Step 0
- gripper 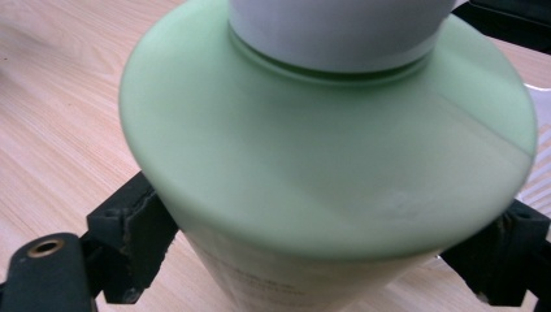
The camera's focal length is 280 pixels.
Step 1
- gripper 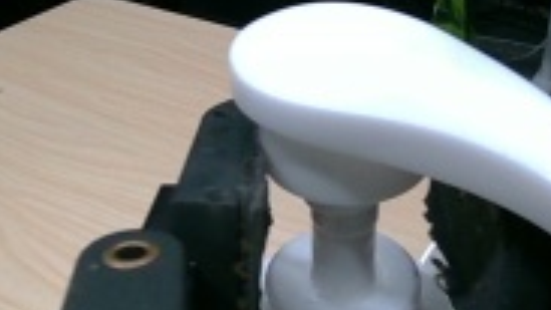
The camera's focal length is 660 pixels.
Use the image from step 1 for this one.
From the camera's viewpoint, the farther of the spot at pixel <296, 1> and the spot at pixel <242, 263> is the spot at pixel <296, 1>.
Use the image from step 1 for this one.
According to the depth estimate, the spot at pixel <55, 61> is 65.1 cm from the camera.
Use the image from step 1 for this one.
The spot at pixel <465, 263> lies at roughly 8.9 cm from the camera.
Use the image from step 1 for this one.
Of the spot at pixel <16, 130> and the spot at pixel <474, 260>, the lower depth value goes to the spot at pixel <474, 260>.
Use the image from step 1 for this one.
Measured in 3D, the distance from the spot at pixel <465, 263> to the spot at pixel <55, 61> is 62.2 cm.
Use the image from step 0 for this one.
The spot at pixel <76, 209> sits 22.8 cm from the camera.
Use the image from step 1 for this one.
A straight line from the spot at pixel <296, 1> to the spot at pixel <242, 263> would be 182.7 cm long.
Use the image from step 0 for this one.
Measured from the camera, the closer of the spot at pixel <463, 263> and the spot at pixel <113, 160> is the spot at pixel <463, 263>.
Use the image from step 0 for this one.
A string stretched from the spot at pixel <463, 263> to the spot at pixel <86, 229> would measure 24.6 cm.
